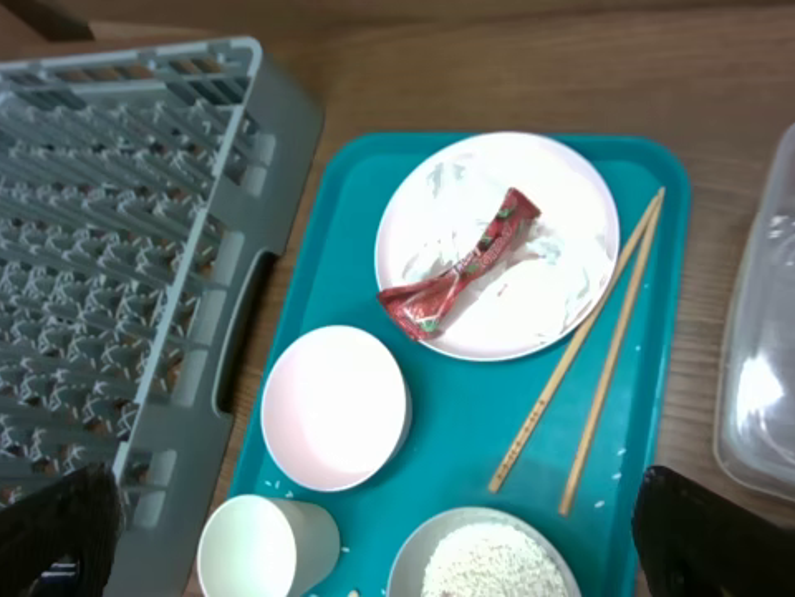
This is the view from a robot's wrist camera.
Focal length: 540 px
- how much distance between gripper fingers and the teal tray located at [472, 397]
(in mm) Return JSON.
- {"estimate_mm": 317}
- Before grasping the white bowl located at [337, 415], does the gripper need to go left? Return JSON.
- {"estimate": true}
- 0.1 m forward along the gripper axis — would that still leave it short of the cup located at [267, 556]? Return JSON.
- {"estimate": true}
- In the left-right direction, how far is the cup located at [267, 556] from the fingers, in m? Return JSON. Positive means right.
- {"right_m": -0.077}
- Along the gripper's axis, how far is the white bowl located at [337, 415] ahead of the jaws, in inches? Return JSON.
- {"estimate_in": 11.1}
